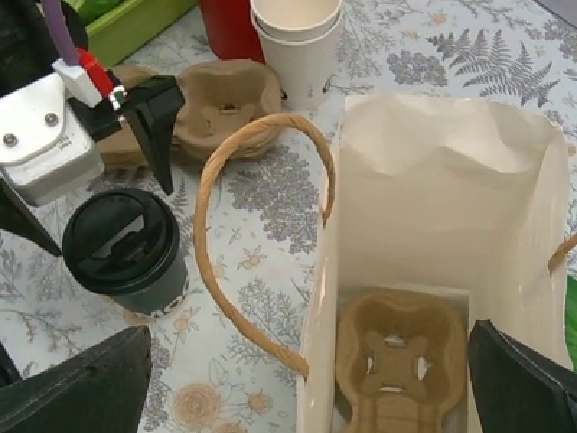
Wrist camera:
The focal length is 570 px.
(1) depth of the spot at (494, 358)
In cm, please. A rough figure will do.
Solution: 13
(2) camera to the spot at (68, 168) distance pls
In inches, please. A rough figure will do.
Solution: 11
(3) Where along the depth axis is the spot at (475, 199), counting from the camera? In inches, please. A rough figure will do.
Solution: 13
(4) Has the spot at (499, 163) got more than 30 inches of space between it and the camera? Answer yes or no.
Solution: no
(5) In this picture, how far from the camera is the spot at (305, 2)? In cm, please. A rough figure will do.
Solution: 57
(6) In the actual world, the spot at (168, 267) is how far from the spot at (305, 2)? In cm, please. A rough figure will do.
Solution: 30
